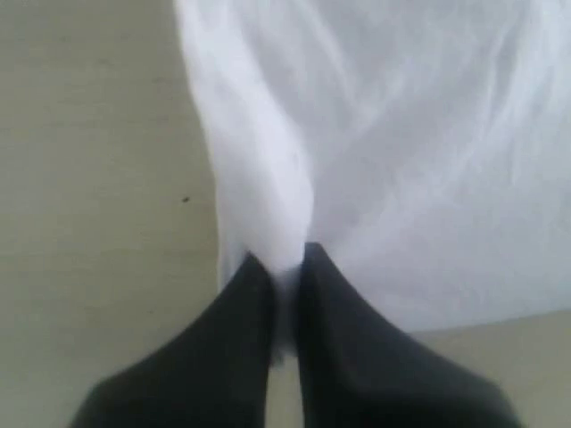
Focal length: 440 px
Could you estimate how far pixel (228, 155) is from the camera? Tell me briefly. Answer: The estimated depth of pixel (228, 155) from the camera is 13.3 centimeters.
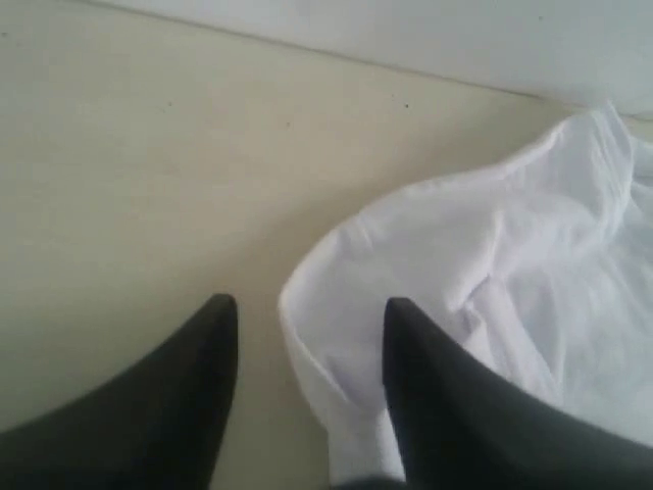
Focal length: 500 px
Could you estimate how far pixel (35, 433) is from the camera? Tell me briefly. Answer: The estimated depth of pixel (35, 433) from the camera is 6.8 centimeters.
